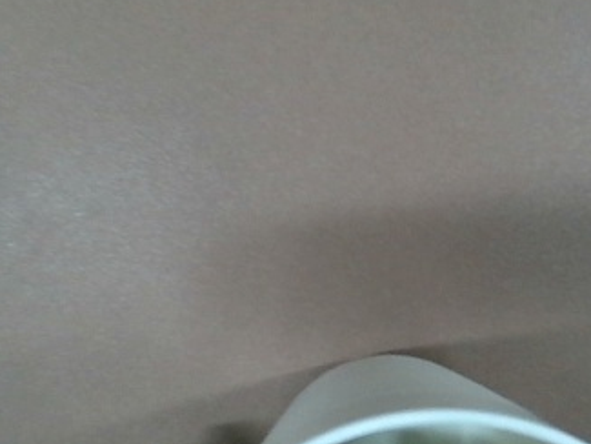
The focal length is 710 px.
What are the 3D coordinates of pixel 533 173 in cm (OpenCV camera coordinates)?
(6.0, -1.2, 17.5)

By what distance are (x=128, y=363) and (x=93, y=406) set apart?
1.4cm

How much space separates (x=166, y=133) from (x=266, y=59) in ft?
0.103

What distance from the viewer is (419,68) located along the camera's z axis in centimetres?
17.7

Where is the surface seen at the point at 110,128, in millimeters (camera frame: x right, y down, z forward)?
(-47, -23, 180)

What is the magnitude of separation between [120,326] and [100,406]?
0.83 inches

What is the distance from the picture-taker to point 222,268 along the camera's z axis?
0.585ft

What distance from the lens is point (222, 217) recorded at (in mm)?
178

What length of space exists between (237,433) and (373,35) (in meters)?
0.106

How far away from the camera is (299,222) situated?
17.8 cm

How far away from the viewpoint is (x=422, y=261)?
0.577 ft

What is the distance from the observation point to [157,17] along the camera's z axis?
0.180 meters

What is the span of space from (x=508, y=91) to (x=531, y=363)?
68mm

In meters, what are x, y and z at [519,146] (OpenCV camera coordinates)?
(0.056, -0.019, 0.175)

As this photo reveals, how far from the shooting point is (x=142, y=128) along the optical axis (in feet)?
0.590

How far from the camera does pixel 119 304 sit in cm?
17.9

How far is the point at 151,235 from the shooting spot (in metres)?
0.179
